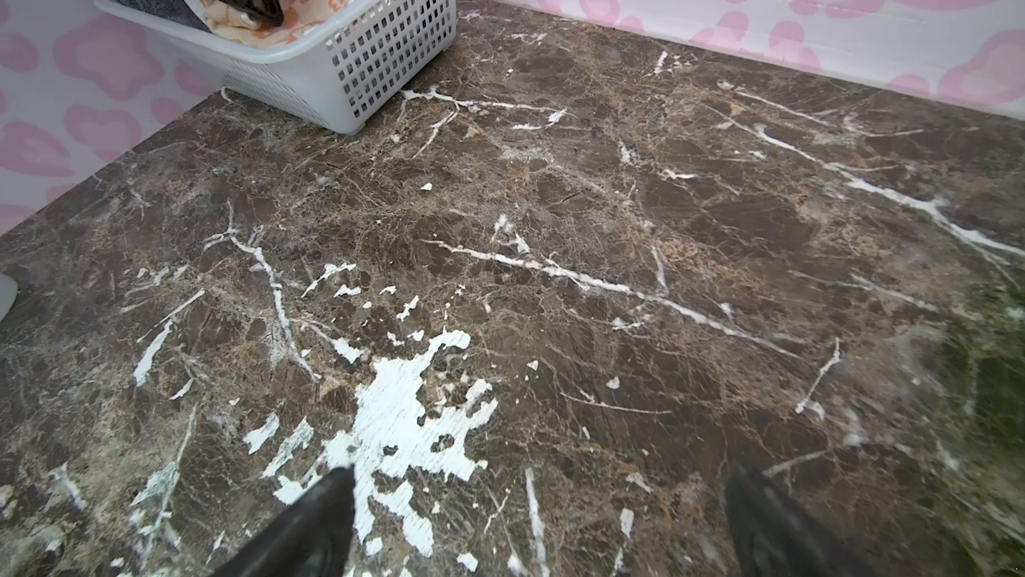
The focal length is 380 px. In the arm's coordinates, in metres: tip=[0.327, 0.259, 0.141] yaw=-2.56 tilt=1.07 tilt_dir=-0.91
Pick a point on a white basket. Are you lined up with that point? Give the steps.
White basket: pixel (329, 77)
Where the gripper would land, going straight down: (569, 516)
Gap right in the image ≈ -0.190 m
Gap up in the image ≈ 0.306 m
Image right, in the arm's axes = (cos(yaw), sin(yaw)) = (cos(-2.56), sin(-2.56)) = (-0.836, -0.549)
Image up, in the arm's axes = (-sin(yaw), cos(yaw)) = (0.549, -0.836)
Move = gap right × image right + gap up × image up = -0.190 × (-0.836, -0.549) + 0.306 × (0.549, -0.836) = (0.327, -0.152) m
Goal = tip + move = (0.327, 0.259) + (0.327, -0.152) = (0.654, 0.107) m
Distance to move = √(0.327² + (-0.152)²) = 0.361 m
Lined up (within 0.02 m)? 0.361 ≥ 0.02, so no
